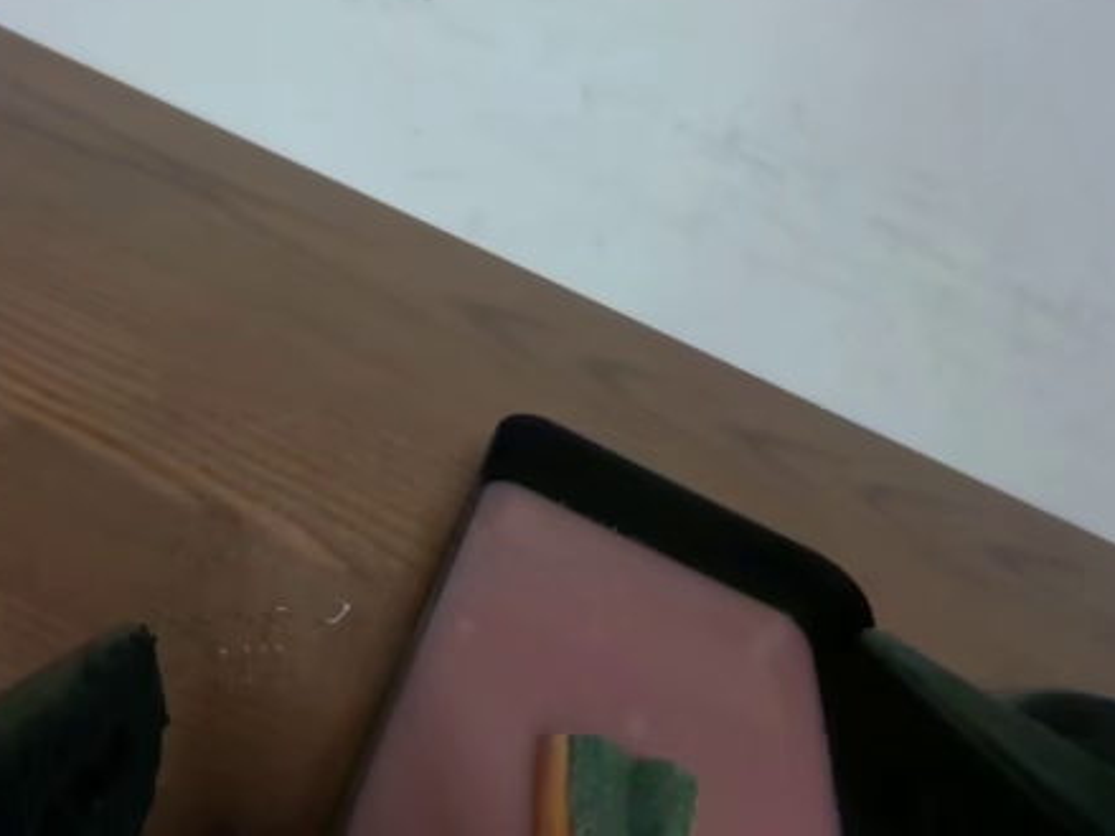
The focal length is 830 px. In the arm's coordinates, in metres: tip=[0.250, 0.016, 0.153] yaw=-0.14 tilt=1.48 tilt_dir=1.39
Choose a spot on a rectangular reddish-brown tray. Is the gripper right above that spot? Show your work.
Rectangular reddish-brown tray: at (648, 608)
Going straight down, the gripper lands: below the picture
Error right in the picture ≈ 0.138 m
Error up in the picture ≈ 0.192 m
Picture right, in the arm's axes = (cos(yaw), sin(yaw)) = (cos(-0.14), sin(-0.14)) = (0.990, -0.140)
Picture up, in the arm's axes = (-sin(yaw), cos(yaw)) = (0.140, 0.990)
Move = error right × picture right + error up × picture up = 0.138 × (0.990, -0.140) + 0.192 × (0.140, 0.990) = (0.164, 0.171) m
Target = tip + move = (0.250, 0.016) + (0.164, 0.171) = (0.414, 0.187) m
Distance to move = √(0.164² + 0.171²) = 0.237 m
Lined up (within 0.02 m)? 0.237 ≥ 0.02, so no
